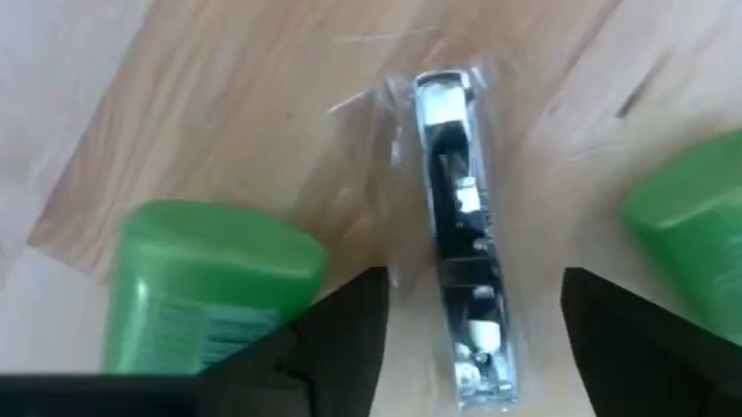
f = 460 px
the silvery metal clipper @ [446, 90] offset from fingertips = left 1 centimeter; up 5 centimeters; back 0 centimeters
